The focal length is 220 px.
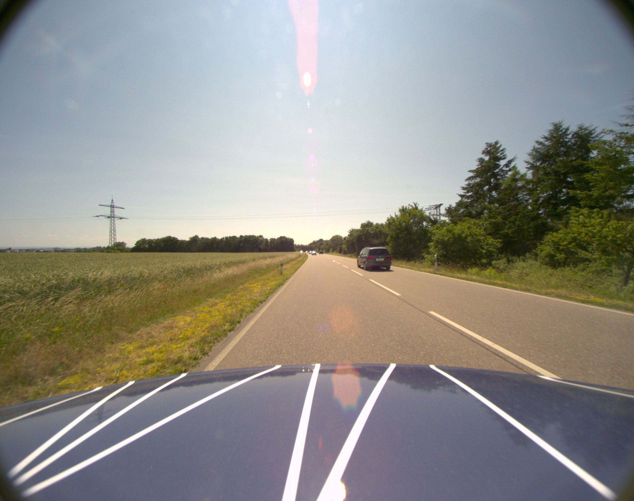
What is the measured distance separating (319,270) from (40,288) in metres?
15.1

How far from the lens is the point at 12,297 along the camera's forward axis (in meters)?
5.01

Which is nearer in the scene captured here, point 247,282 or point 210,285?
point 210,285

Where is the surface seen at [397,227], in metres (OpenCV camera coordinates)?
(9.91, -3.23, 27.89)

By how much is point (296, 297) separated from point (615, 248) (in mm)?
12608

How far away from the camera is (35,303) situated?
5.72m

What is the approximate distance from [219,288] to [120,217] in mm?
66110

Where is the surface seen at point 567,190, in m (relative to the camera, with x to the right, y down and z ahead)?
(20.18, -5.05, 18.00)

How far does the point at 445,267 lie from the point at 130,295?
20.5 m

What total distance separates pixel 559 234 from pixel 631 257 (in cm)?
790

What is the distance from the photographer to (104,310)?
608 cm

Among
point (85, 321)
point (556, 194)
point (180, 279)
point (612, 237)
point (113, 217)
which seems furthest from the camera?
point (113, 217)

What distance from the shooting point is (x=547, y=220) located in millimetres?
18806

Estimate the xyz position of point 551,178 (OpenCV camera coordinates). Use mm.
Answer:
(18568, -5911, 17691)

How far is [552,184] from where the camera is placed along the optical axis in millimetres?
17862

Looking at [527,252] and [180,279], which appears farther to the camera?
[527,252]

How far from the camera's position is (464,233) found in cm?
1794

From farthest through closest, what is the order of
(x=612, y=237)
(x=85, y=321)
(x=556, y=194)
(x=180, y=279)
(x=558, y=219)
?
(x=556, y=194)
(x=558, y=219)
(x=180, y=279)
(x=612, y=237)
(x=85, y=321)

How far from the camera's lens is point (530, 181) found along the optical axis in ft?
63.9

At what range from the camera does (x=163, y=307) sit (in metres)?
7.00

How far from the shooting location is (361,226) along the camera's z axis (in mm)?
47340

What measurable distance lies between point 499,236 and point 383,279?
65.3 ft

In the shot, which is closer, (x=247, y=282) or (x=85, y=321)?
(x=85, y=321)
